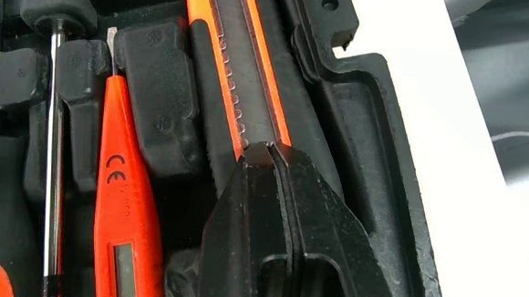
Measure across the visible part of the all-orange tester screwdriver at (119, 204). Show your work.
Physical size ≈ 1.7 cm
Edges: (95, 205), (155, 203)
Size in pixels = √((155 - 95)² + (205 - 203)²) = 60 px
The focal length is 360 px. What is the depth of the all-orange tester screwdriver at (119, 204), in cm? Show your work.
Distance = focal length · physical size / size in pixels = 360 · 1.7 / 60 = 10.2 cm
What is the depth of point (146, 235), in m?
0.100
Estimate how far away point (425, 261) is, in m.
0.084
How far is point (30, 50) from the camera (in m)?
0.118
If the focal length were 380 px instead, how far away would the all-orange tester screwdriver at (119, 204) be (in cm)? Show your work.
Distance = focal length · physical size / size in pixels = 380 · 1.7 / 60 = 10.8 cm
